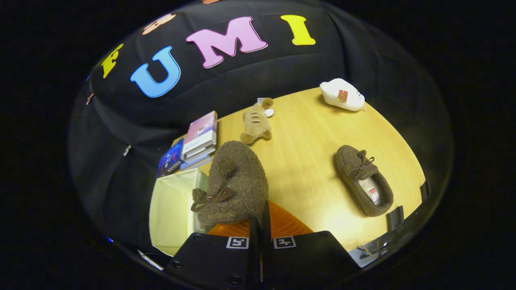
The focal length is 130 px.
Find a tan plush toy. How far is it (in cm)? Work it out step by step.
Pixel: (256, 121)
Edge pixels: (243, 120), (269, 122)
Size in pixels = sqrt((269 - 243)^2 + (122 - 120)^2) = 26 px
Actual size: about 10.4 cm
Distance from the camera = focal length * actual size / size in pixels = 130 * 10.4 / 26 = 52.0 cm
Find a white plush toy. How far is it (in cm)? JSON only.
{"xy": [342, 94], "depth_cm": 36.9}
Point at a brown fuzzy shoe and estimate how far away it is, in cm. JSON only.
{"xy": [236, 185], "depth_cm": 12.3}
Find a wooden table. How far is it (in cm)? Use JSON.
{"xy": [306, 161], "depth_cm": 38.9}
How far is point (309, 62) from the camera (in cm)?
57.7
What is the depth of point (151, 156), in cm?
83.8
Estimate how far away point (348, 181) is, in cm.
25.8
